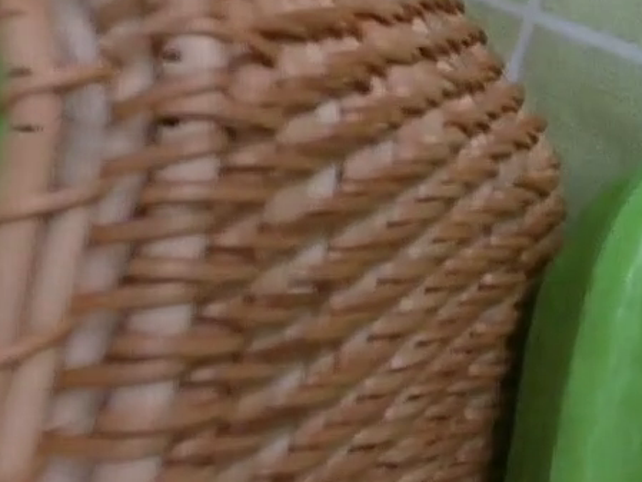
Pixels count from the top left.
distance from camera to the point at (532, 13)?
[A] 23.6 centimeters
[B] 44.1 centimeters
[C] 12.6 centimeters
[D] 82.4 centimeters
A
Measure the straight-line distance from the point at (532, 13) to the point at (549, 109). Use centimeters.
1.9 centimeters
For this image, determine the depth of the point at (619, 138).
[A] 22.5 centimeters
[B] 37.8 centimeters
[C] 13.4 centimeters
A
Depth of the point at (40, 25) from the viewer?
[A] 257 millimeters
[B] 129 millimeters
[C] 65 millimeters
B
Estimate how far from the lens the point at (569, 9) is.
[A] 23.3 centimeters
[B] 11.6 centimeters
A
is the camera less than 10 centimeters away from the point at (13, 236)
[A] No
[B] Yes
A
